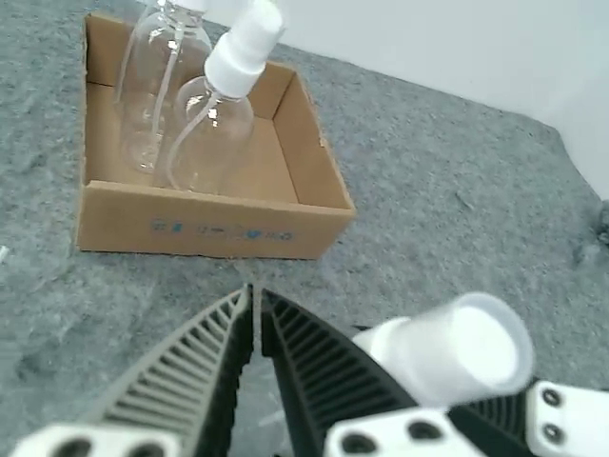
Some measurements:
what depth is point (513,291) at
Measure in inches. 15.2 inches
i need the depth for point (143,385)
Measure in inches. 3.4 inches
In this picture, how far from the camera is point (505,46)? Measure in inches. 21.8 inches
Give the 3D distance separating point (143,385) and point (342,422). Measure in inches. 1.6 inches
How far is point (342,422) from where the picture was taken? Measure in inches. 3.2 inches
